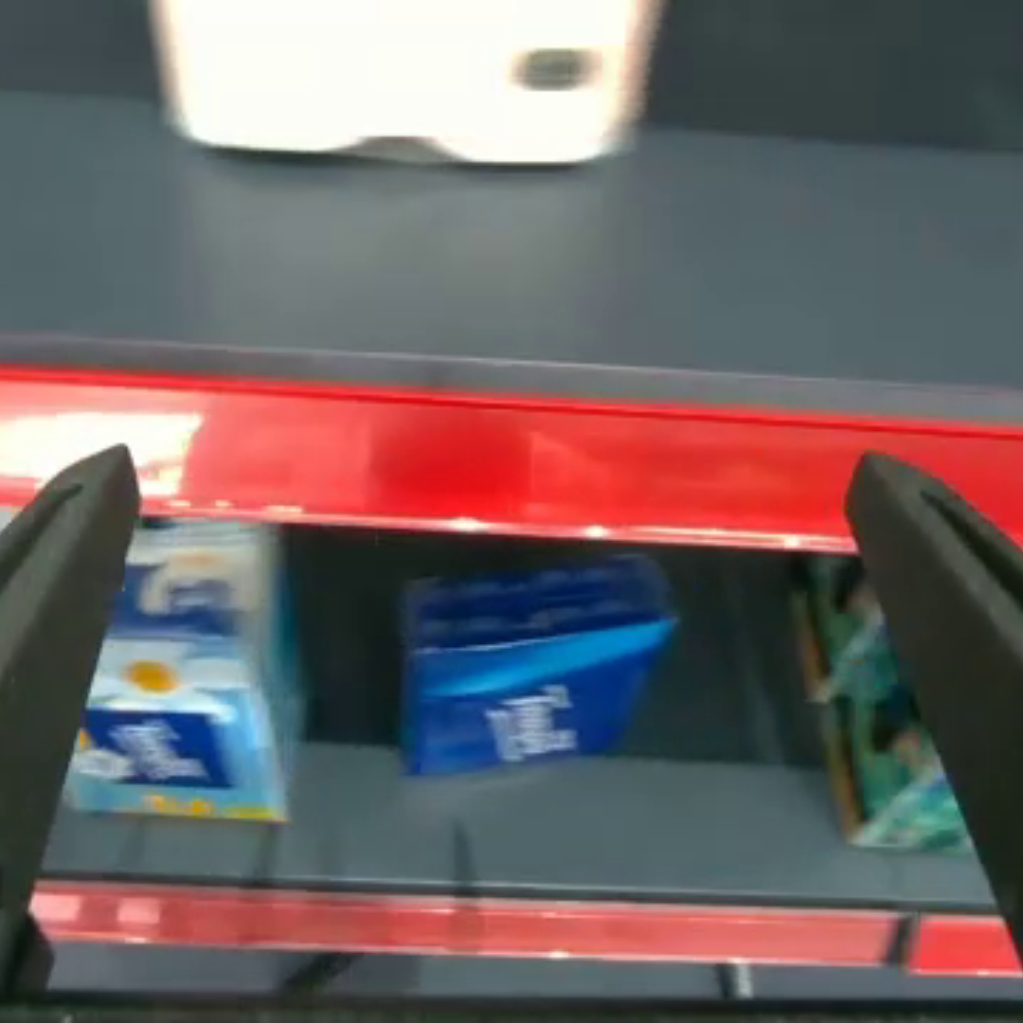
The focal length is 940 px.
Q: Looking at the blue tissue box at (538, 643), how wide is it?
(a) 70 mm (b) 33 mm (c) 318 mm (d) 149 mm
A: (d)
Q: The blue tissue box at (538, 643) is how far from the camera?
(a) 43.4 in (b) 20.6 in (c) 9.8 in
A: (b)
